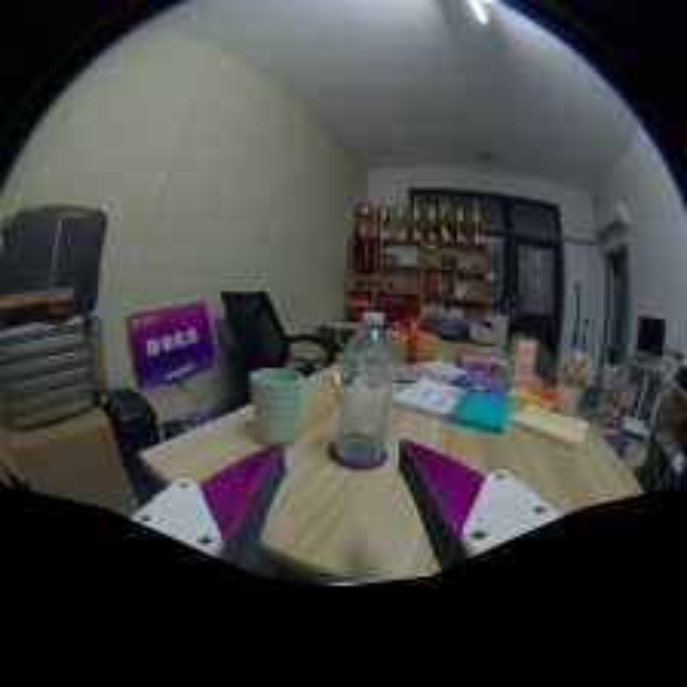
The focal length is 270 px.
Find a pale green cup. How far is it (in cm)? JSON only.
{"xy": [274, 391], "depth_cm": 37.9}
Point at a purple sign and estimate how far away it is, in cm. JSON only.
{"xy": [164, 341], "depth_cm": 133.0}
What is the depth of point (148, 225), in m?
1.093
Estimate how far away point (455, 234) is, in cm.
303.1
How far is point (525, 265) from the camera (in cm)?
289.5
